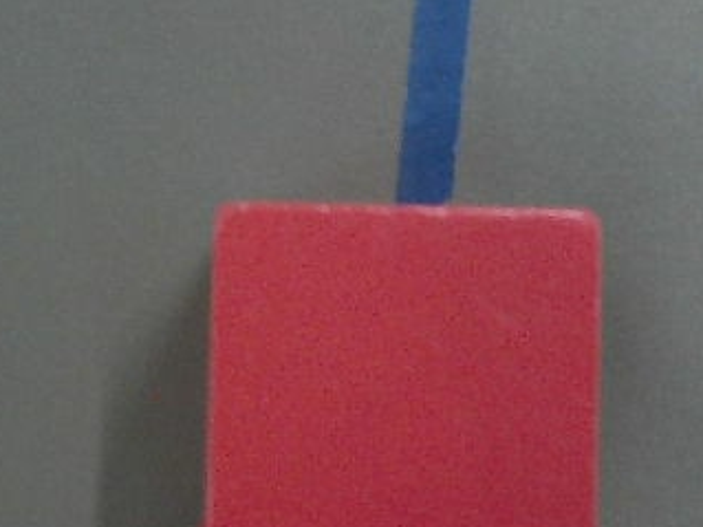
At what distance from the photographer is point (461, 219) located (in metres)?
0.133

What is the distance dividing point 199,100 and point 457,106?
0.045 m

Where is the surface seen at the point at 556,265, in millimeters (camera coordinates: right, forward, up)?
(26, 134, 0)

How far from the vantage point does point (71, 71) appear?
0.174 metres

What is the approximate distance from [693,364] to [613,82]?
0.051m

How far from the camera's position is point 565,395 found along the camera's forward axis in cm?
13.3

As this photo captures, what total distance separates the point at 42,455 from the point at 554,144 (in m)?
0.104

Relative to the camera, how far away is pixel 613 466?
0.184 meters

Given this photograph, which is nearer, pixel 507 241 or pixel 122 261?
pixel 507 241

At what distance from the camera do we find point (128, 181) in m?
0.175

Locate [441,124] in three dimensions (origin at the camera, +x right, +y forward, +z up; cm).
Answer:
(1.6, 17.9, 2.5)

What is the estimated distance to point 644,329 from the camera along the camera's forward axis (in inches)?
7.23

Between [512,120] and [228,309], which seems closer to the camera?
[228,309]

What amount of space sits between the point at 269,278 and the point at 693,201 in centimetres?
8.9

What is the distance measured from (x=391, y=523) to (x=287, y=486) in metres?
0.014

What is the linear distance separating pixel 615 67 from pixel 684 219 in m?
0.029

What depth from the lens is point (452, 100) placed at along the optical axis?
17.9cm

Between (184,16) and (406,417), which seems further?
(184,16)

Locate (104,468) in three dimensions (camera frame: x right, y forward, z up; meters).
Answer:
(-0.043, 0.177, -0.036)

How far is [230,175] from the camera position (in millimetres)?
177

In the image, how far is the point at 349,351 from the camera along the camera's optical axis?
0.131 metres
